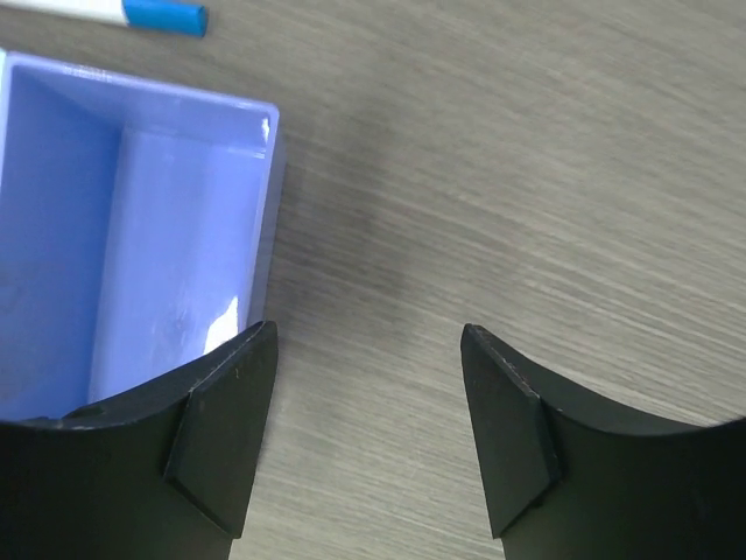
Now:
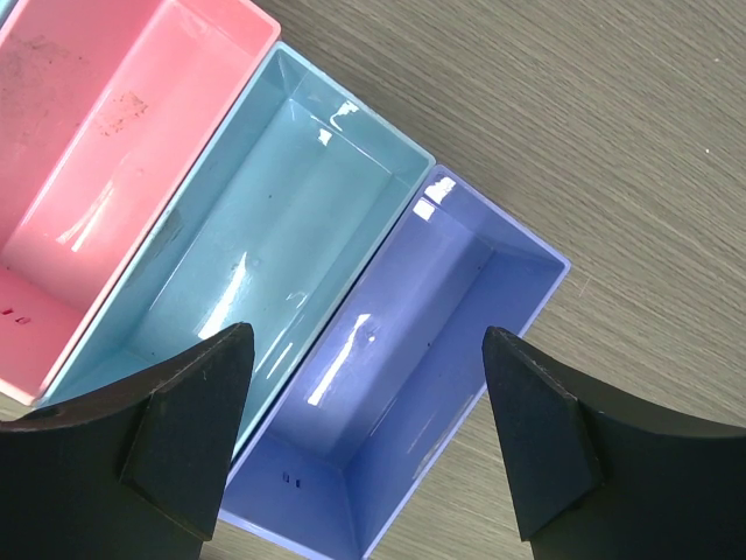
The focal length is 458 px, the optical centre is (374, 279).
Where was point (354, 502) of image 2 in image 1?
out of view
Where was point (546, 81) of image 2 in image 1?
out of view
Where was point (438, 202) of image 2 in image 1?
hidden
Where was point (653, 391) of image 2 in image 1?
out of view
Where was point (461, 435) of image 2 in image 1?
out of view
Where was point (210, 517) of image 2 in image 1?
on the gripper
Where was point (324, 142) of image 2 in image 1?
hidden
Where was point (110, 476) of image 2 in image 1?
on the gripper
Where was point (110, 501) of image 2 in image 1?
on the gripper
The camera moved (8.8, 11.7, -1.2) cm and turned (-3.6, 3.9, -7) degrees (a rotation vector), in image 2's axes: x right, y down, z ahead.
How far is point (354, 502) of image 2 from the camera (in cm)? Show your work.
Match in image 1: out of view, so can't triangulate
Estimated depth ≈ 23.5 cm
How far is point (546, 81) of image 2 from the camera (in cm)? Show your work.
Match in image 1: out of view, so can't triangulate
Estimated depth ≈ 25.2 cm
